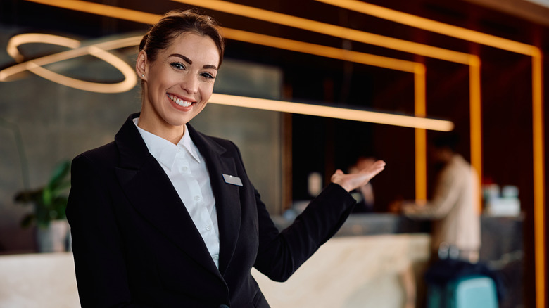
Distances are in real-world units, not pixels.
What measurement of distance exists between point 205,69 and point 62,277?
176 centimetres

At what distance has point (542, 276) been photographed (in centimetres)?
505

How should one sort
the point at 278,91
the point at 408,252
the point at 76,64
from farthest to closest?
the point at 278,91
the point at 408,252
the point at 76,64

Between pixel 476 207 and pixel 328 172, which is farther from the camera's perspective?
pixel 328 172

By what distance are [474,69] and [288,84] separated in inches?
85.7

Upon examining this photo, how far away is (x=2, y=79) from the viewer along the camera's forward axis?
2.87 m

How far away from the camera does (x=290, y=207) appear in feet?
20.9

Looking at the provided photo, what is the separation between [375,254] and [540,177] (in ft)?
8.48

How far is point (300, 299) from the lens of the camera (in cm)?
314

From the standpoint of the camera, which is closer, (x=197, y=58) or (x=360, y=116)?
(x=197, y=58)

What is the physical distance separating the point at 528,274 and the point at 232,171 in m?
4.87

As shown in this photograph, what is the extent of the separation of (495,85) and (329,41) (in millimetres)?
1873

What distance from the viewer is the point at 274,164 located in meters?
6.17

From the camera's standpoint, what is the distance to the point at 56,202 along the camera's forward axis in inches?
100

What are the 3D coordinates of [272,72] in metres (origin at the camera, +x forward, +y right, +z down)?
(6.12, -0.02, -0.97)

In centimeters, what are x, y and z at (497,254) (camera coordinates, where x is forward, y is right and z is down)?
(428, 185, 84)

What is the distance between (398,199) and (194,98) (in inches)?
234

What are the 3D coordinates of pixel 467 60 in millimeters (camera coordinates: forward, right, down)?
(5766, 2158, -1049)

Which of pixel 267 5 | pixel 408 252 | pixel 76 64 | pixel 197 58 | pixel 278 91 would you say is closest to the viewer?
pixel 197 58

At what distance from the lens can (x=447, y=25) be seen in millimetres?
4629

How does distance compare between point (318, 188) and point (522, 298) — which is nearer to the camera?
point (522, 298)

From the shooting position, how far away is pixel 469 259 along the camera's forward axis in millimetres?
3883

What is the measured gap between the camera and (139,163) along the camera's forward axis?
1.00 m
